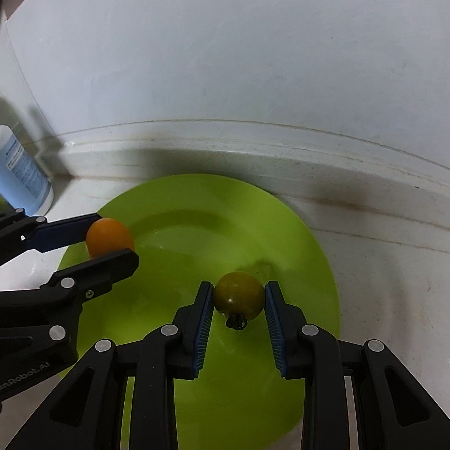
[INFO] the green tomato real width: 0.027 m
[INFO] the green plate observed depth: 0.149 m
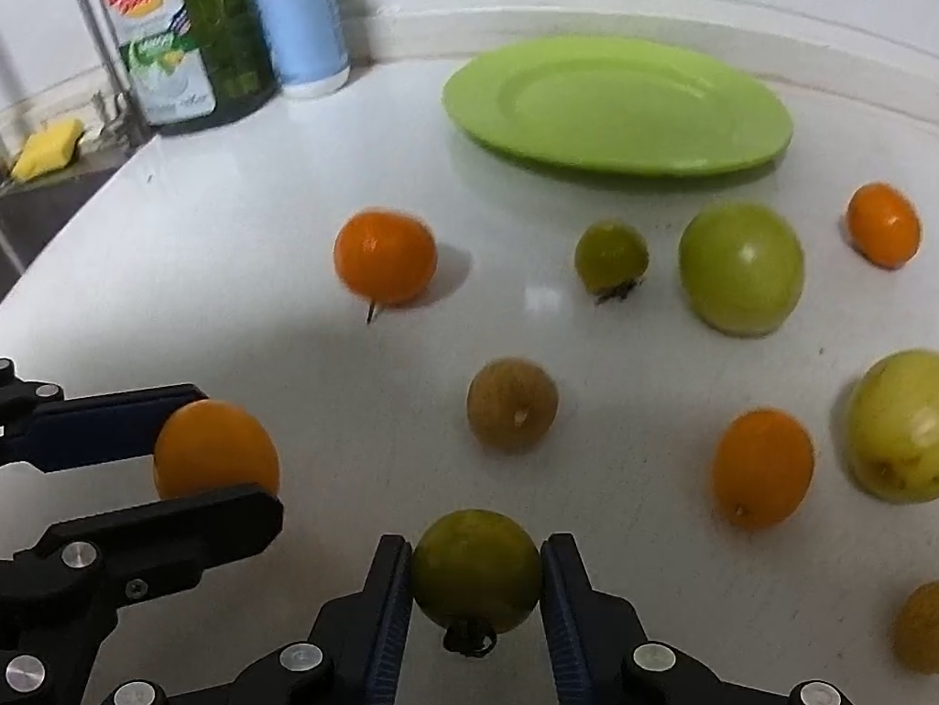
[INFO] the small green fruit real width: 0.027 m
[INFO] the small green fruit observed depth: 0.109 m
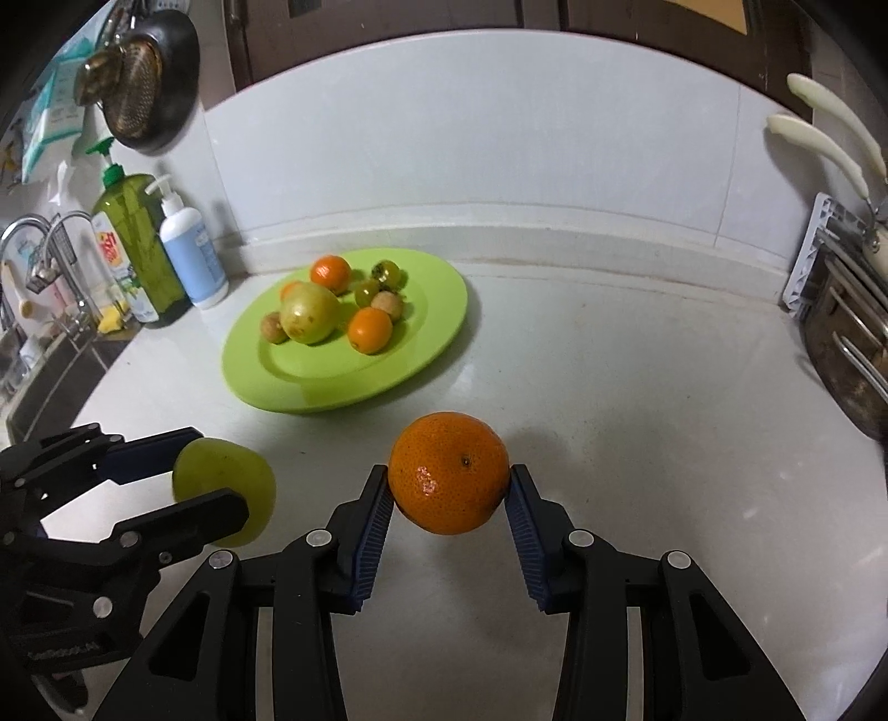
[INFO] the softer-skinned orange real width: 0.040 m
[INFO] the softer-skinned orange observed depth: 0.099 m
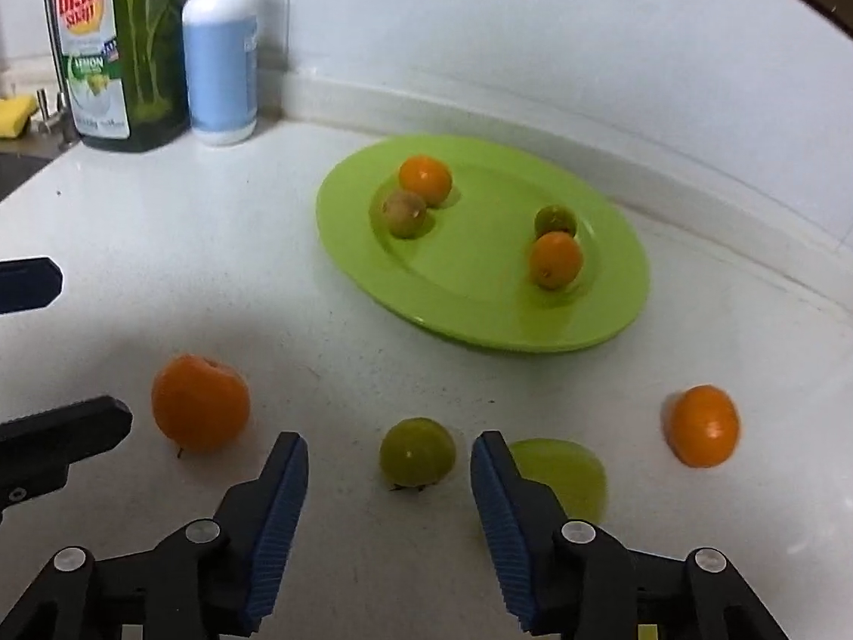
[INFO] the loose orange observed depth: 0.163 m
